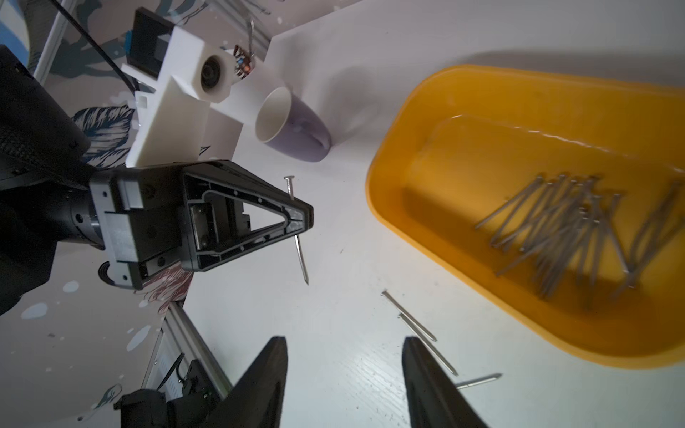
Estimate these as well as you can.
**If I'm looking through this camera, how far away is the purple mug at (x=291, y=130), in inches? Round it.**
13 in

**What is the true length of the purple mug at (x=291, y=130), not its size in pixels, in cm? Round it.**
12 cm

